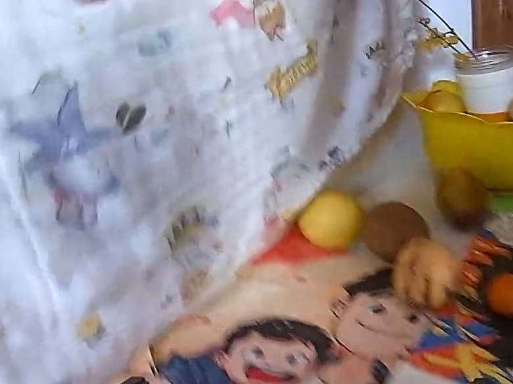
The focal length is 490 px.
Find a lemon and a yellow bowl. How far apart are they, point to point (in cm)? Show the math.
Lemon: pixel (331, 222), depth: about 41.7 cm
Yellow bowl: pixel (510, 157), depth: about 47.8 cm
Gap in the image plane: about 20.9 cm
Depth gap = 47.8 - 41.7 = 6.1 cm
Straight-line distance = sqrt(gap in the image plane^2 + depth gap^2) = sqrt(20.9^2 + 6.1^2) = 21.8 cm
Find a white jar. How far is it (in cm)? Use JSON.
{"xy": [492, 77], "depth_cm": 46.5}
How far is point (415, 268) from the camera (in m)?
0.337
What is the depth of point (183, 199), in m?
0.258
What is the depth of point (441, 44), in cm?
52.9
